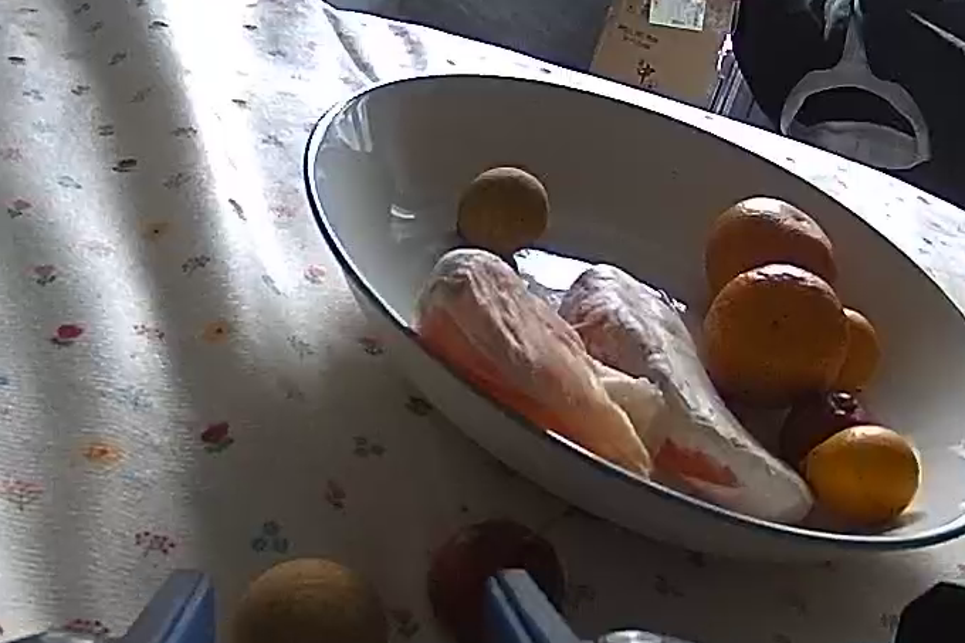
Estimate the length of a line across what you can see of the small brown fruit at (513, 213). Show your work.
Actual span: about 2.7 cm
Opposite edges: (460, 195), (548, 225)
Span in the image = sqrt((548 - 460)^2 + (225 - 195)^2) = 93 px
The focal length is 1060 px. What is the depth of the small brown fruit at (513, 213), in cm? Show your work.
Distance = focal length * actual span / span in the image = 1060 * 2.7 / 93 = 30.8 cm
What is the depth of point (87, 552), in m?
0.19
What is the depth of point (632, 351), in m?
0.24
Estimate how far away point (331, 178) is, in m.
0.26
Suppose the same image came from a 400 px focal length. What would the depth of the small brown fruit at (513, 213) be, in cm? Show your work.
Distance = focal length * actual span / span in the image = 400 * 2.7 / 93 = 11.6 cm
